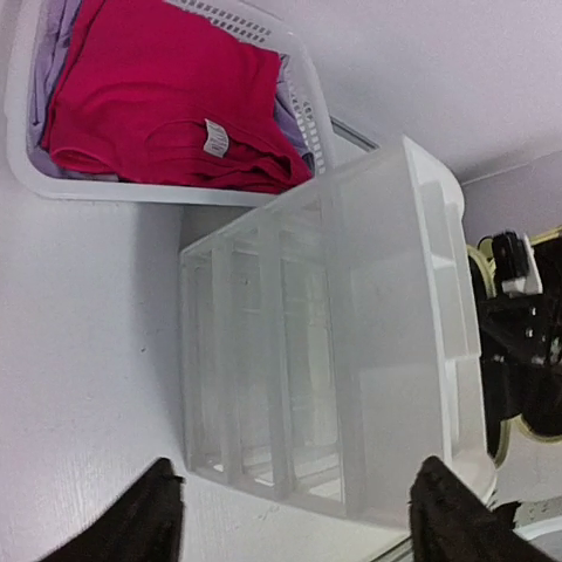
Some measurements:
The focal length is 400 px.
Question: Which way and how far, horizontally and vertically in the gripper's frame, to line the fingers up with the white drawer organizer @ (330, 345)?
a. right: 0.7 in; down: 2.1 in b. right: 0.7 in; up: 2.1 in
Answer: a

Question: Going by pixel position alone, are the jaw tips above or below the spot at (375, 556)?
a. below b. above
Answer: b

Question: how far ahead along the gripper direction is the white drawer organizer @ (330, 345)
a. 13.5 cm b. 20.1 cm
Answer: a

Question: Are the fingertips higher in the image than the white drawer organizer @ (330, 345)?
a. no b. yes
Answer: a

